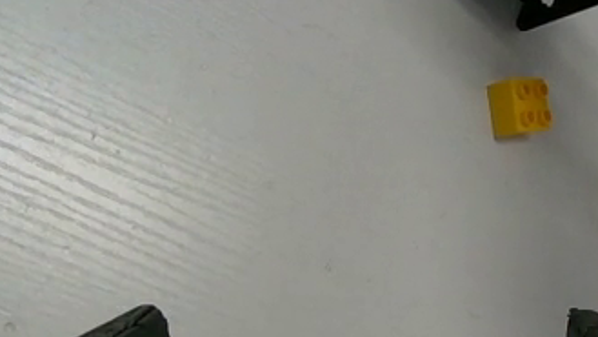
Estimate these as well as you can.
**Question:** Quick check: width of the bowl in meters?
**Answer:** Not visible

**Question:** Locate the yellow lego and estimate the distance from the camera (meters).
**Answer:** (520, 106), 0.420 m

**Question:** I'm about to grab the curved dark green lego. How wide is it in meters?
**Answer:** Not in frame

